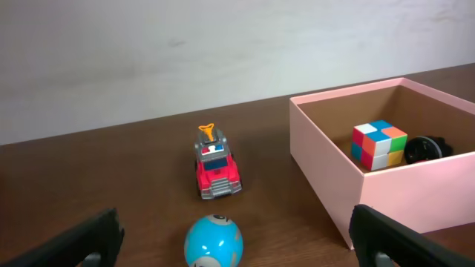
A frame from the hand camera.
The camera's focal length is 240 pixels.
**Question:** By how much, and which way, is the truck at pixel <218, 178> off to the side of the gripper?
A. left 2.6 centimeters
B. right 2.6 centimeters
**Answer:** A. left 2.6 centimeters

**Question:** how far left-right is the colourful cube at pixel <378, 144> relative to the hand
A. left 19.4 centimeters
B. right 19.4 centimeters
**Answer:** B. right 19.4 centimeters

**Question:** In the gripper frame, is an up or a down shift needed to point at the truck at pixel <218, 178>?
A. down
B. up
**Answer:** A. down

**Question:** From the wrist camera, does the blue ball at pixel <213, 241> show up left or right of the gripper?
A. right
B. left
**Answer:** B. left

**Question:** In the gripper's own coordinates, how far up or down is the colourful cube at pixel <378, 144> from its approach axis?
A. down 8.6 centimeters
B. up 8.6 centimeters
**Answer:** A. down 8.6 centimeters

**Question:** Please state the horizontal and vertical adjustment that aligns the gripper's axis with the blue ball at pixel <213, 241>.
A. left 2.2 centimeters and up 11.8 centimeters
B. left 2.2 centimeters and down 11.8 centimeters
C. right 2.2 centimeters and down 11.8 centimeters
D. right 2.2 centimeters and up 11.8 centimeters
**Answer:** B. left 2.2 centimeters and down 11.8 centimeters

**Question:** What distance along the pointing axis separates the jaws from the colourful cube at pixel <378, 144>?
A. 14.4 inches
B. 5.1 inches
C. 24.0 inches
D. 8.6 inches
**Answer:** D. 8.6 inches

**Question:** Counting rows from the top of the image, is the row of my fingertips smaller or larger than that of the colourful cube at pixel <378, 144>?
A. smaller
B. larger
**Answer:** B. larger

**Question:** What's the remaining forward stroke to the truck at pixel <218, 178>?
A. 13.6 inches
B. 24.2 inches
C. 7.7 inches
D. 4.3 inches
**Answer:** C. 7.7 inches

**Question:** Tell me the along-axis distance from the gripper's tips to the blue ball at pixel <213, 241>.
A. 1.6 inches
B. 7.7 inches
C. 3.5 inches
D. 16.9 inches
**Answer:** C. 3.5 inches

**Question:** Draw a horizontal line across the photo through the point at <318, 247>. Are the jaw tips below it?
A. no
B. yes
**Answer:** A. no

